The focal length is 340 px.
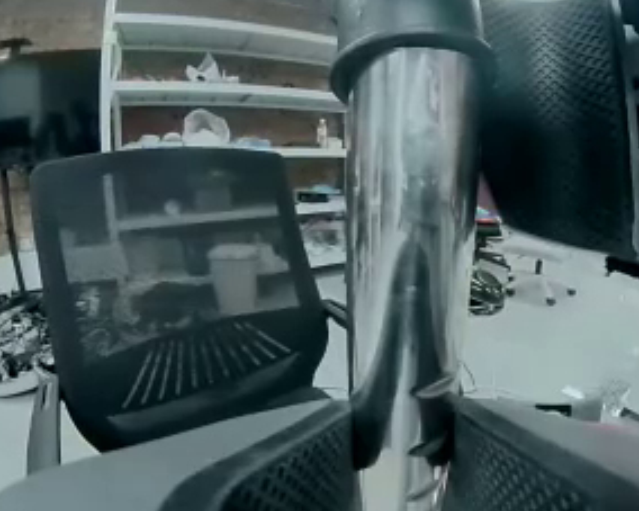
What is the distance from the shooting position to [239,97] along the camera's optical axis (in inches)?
102.06

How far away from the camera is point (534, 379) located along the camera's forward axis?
1416mm

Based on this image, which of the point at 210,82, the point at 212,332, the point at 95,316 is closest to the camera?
the point at 95,316

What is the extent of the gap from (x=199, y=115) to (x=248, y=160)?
189.9 cm

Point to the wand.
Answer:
(410, 320)

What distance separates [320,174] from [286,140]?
45.6cm

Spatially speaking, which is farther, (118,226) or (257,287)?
(257,287)

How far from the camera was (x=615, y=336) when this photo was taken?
64.35 inches

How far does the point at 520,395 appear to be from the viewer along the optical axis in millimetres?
1333

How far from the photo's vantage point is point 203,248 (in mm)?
661

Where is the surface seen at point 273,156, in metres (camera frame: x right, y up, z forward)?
(-0.106, 0.217, 0.750)

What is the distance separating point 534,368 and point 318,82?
3013 mm

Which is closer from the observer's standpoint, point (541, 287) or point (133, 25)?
point (133, 25)

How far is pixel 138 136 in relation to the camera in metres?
2.631

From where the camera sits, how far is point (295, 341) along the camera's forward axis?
0.711 metres

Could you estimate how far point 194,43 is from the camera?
97.10 inches

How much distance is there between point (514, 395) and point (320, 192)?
2.073m

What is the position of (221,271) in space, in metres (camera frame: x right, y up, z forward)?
(-0.189, -0.031, 0.672)
